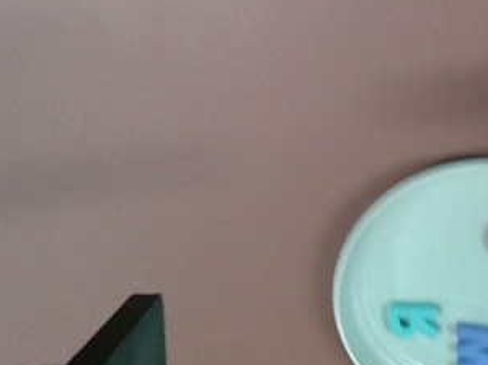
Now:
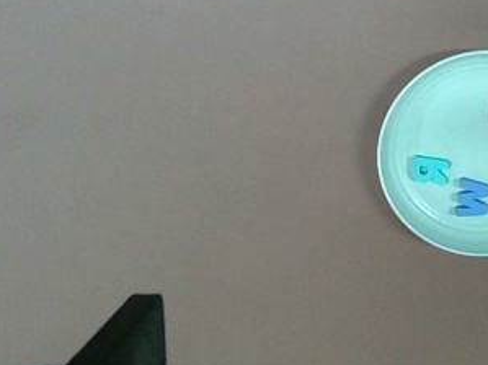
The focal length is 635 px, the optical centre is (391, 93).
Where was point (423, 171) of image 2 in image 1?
[404, 323]
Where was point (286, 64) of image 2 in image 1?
[197, 208]
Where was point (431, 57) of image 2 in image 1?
[392, 173]
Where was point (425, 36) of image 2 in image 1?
[378, 147]
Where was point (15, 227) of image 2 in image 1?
out of view
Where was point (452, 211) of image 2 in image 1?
out of view
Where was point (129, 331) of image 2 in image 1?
on the gripper
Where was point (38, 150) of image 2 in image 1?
out of view
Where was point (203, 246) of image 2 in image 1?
out of view
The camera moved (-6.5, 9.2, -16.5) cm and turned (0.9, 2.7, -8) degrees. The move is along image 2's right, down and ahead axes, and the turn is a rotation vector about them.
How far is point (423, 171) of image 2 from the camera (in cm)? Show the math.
Match in image 1: (404, 323)
Lens distortion: small
Corrected for the turn = (404, 323) rotated by (-0.9, -2.7, 8) degrees = (341, 332)
Shift in y = 332 - 171 = 161 px
Pixels from centre = 332 - 93 = 239 px
Depth = (focal length * move down - pixels from centre * move ahead) / shift = (635 * 9.2 - 239 * (-16.5)) / 161 = (5842 - (-3943.5)) / 161 = 9785.5 / 161 = 60.8 cm
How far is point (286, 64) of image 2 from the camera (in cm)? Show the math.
Match in image 1: (197, 208)
Lens distortion: small
Corrected for the turn = (197, 208) rotated by (-0.9, -2.7, 8) degrees = (148, 189)
Shift in x = 148 - 286 = -138 px
Pixels from centre = 148 - 391 = -243 px
Depth = (focal length * move right - pixels from centre * move ahead) / shift = (635 * (-6.5) - (-243) * (-16.5)) / (-138) = (-4127.5 - 4009.5) / (-138) = -8137 / (-138) = 59.0 cm
